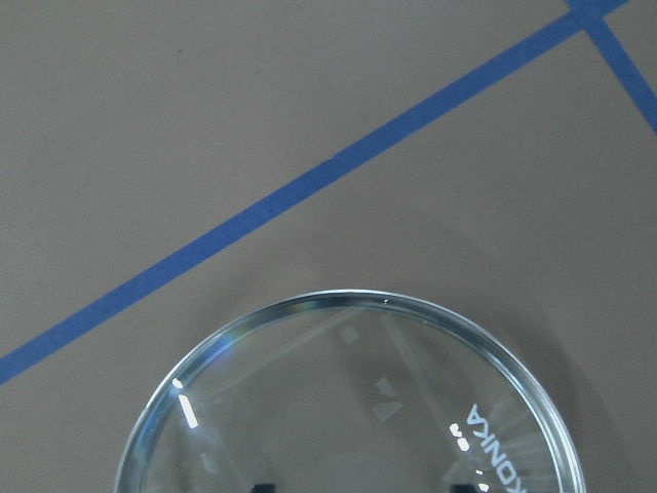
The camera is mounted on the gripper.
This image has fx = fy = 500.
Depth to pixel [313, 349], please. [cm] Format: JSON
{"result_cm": 21.1}
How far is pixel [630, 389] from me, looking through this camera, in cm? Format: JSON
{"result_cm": 21.2}
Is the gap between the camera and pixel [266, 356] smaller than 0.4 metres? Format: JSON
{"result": true}
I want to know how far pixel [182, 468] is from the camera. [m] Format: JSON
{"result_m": 0.208}
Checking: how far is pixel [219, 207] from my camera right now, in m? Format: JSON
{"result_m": 0.224}
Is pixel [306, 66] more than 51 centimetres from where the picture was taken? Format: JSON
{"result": false}
